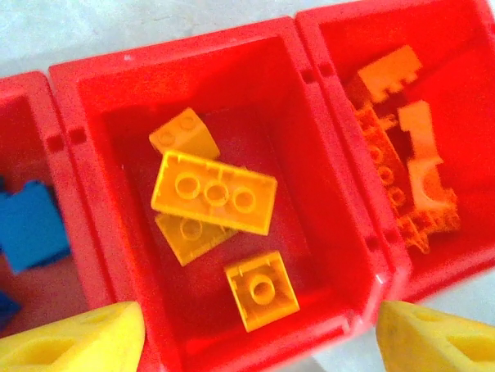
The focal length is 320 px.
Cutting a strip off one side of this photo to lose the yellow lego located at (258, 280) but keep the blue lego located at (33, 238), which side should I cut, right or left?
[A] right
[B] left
[A]
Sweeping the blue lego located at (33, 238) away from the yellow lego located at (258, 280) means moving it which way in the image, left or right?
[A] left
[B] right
[A]
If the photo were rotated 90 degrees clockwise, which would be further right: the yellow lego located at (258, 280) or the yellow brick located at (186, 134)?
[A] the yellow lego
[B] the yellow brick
[B]
